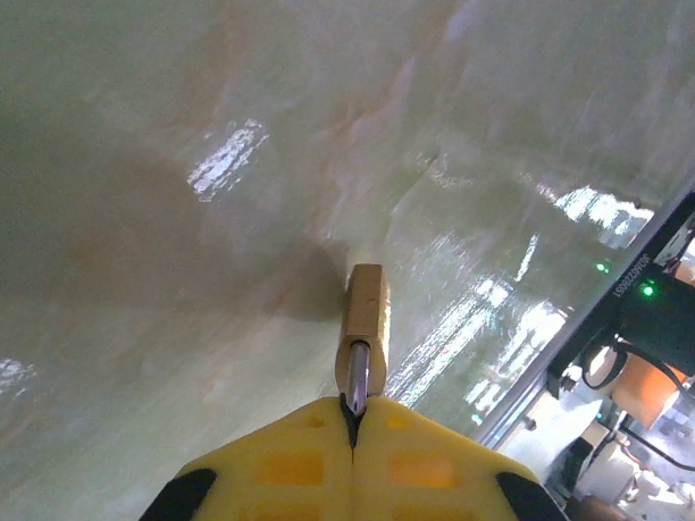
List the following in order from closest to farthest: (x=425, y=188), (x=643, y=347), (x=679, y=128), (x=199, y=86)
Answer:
(x=199, y=86)
(x=425, y=188)
(x=679, y=128)
(x=643, y=347)

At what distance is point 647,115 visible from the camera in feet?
0.664

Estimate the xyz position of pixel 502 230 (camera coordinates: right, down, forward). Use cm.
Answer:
(5.6, -1.1, 16.1)

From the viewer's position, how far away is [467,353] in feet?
0.657

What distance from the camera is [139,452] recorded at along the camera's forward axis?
3.80 inches

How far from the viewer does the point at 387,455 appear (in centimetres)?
6.7

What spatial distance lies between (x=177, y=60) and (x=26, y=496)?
3.28 inches

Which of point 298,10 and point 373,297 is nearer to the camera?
point 298,10

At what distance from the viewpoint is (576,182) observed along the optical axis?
0.185m

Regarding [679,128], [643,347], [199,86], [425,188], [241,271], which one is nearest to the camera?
[199,86]

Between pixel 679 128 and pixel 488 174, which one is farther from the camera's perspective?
pixel 679 128

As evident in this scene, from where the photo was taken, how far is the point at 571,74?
13.8 centimetres

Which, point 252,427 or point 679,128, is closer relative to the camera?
point 252,427

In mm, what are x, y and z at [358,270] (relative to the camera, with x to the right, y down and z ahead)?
(3, 2, 110)

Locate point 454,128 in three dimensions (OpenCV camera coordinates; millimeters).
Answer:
(27, -34, 113)

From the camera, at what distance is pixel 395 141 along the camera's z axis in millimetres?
101

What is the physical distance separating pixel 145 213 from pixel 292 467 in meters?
0.046

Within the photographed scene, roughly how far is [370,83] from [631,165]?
0.640ft

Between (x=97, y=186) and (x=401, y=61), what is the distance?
6.2 cm

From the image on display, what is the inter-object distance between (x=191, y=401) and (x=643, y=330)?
1.162ft

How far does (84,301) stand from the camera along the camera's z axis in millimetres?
72

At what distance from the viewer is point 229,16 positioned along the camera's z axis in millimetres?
65
